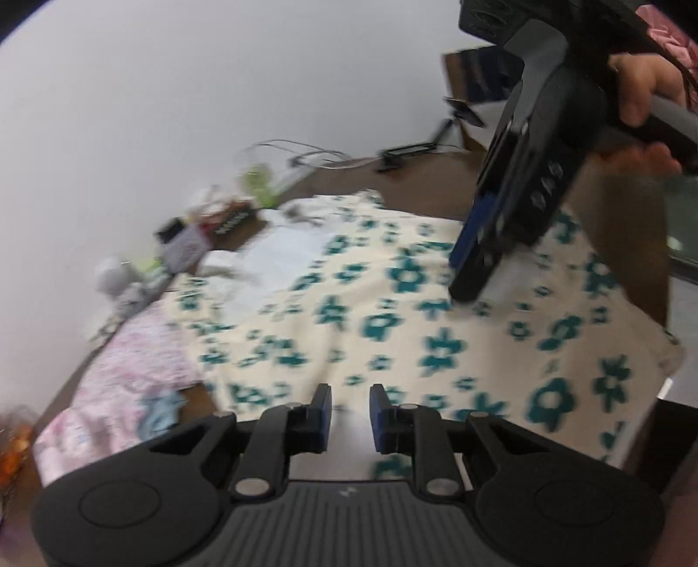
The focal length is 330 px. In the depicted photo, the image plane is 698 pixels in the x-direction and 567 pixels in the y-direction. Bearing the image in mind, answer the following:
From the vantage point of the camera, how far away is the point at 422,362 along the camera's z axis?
0.208 metres

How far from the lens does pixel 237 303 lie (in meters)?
0.363

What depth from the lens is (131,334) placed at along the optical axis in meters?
0.415

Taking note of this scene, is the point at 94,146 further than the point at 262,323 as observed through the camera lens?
Yes

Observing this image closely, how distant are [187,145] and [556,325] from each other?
739 millimetres

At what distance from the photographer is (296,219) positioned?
1.422 ft

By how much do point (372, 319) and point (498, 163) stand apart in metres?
0.143

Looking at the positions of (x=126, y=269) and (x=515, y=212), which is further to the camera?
(x=126, y=269)

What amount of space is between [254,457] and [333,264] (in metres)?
0.276

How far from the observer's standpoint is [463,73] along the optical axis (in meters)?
0.698

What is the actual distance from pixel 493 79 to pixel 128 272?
1015 millimetres

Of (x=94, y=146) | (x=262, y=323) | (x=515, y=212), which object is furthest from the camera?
(x=94, y=146)

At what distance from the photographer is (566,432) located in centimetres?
13.5

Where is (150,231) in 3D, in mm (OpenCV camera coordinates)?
(-434, -174, 599)

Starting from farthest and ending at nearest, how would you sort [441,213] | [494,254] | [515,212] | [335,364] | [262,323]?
[441,213], [262,323], [335,364], [494,254], [515,212]

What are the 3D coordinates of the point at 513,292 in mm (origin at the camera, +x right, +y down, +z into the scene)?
(118, -13, 211)

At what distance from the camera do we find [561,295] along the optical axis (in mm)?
197

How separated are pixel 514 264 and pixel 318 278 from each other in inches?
7.38

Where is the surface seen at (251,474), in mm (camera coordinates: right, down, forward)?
(-21, 36, 63)

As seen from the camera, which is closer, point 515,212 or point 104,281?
point 515,212

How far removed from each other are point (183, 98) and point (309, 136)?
34.3 centimetres

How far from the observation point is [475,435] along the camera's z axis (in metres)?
0.080

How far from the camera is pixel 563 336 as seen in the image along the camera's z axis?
175 mm
